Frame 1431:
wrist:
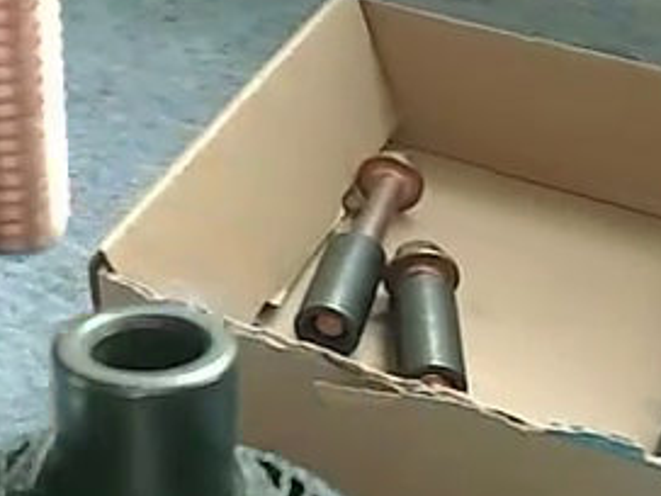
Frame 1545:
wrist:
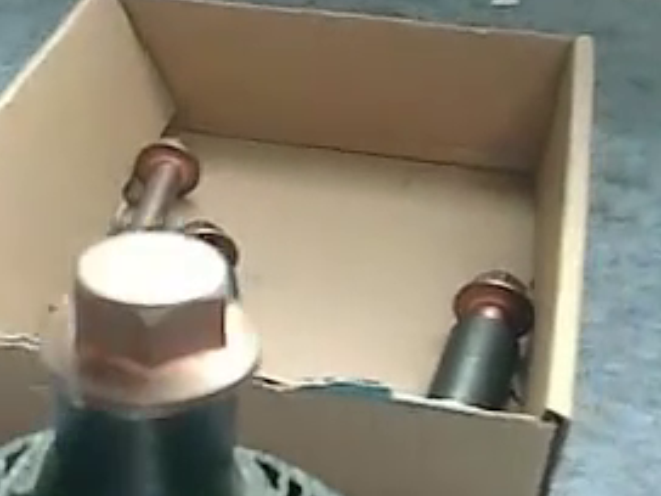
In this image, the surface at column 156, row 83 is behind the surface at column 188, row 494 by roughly 10 inches.
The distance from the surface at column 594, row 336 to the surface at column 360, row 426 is 4 inches.
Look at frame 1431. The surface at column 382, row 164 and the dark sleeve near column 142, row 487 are 9 inches apart.
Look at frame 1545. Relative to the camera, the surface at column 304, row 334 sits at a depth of 12 inches.
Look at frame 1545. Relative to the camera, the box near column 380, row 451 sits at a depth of 9 inches.
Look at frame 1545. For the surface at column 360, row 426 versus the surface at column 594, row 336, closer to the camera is the surface at column 360, row 426.
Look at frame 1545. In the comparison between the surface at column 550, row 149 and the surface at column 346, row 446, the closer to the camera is the surface at column 346, row 446.
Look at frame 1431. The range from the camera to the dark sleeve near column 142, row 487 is 4 inches.
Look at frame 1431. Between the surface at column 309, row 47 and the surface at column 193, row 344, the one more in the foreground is the surface at column 193, row 344.
